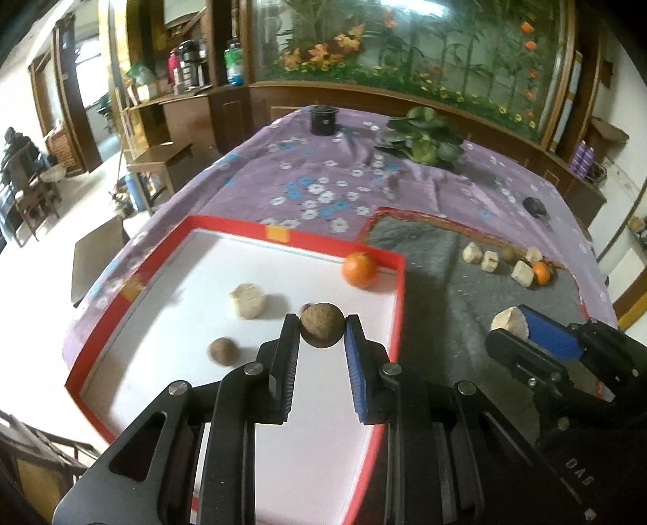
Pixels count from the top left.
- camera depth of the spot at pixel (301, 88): 111.6 centimetres
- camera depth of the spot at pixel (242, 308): 20.2 centimetres
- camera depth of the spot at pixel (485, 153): 54.9 centimetres
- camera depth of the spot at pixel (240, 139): 138.4 centimetres
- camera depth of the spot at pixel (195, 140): 133.3 centimetres
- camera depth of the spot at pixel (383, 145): 45.5 centimetres
